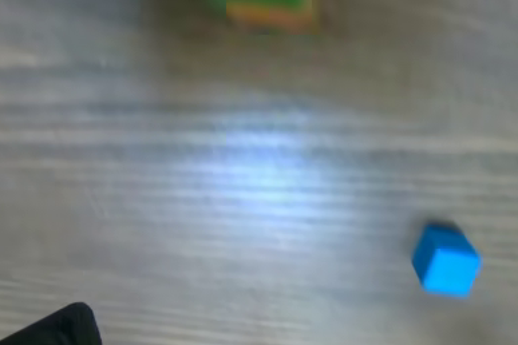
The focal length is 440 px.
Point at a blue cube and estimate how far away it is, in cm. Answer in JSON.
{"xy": [447, 261], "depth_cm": 23.3}
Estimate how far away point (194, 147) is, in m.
0.227
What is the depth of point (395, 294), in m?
0.271
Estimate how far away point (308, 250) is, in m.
0.255
